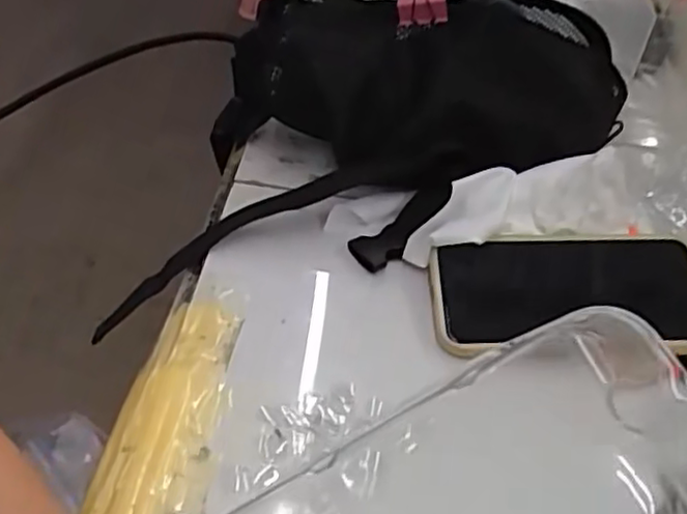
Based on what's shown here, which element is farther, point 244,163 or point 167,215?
point 167,215

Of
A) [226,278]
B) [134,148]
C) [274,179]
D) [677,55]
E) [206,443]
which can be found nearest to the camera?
[206,443]

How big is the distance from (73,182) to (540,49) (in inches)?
45.58

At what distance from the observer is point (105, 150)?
53.42 inches

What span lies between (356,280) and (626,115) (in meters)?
0.28

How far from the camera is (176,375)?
1.249 feet

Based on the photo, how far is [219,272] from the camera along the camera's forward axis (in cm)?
43.8

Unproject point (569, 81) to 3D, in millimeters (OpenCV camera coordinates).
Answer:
(146, -114, 467)

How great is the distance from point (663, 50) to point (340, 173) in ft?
1.23

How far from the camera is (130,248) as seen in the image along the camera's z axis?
4.848 feet

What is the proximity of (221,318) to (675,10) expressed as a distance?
0.60m

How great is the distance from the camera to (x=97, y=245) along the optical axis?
1.48 m

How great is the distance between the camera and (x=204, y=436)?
366mm

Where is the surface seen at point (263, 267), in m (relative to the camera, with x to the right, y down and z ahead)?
(-0.049, 0.007, 0.445)

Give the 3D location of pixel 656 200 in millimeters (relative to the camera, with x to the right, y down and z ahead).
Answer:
(207, -37, 479)

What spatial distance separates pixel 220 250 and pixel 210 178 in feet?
2.98

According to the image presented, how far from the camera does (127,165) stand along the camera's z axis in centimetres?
136.5

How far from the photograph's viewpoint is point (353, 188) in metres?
0.47

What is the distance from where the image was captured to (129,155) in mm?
1353

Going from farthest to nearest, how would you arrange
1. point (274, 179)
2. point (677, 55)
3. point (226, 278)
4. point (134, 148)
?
point (134, 148), point (677, 55), point (274, 179), point (226, 278)

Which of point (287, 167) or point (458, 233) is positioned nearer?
point (458, 233)

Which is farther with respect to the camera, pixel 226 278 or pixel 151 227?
pixel 151 227

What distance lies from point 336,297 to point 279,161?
0.13 m
